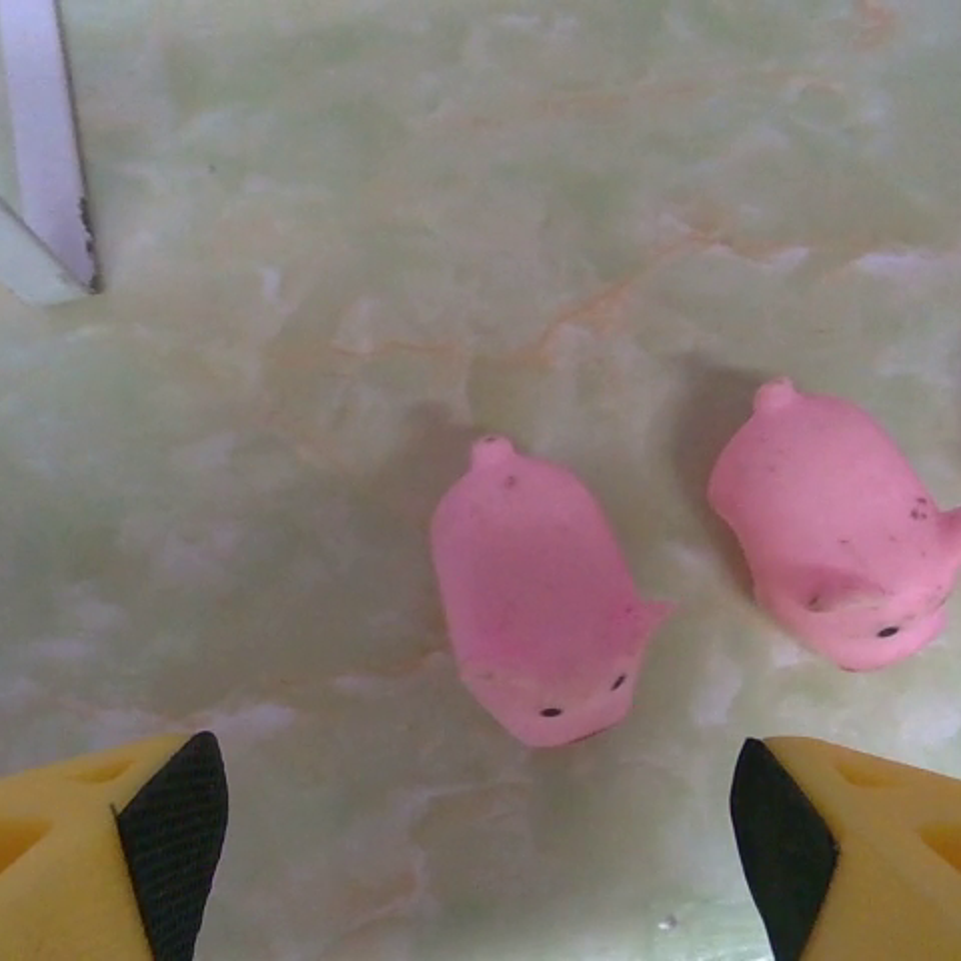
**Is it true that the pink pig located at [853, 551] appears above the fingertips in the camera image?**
Yes.

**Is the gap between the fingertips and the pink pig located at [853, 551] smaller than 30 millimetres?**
No.

